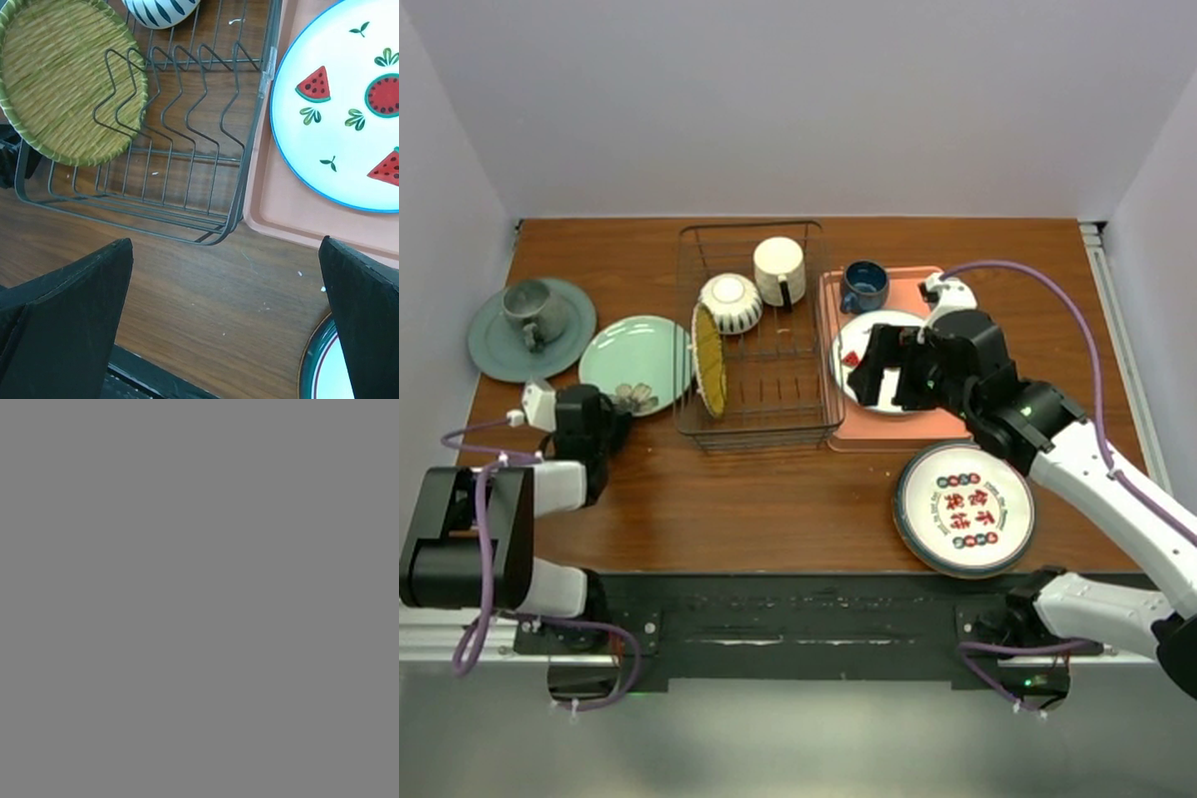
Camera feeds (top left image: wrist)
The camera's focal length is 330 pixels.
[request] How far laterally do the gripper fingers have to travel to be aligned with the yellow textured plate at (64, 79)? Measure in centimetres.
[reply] Should be 16.8 centimetres to the left.
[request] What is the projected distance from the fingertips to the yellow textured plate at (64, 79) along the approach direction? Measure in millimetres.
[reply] 231 millimetres along the approach axis.
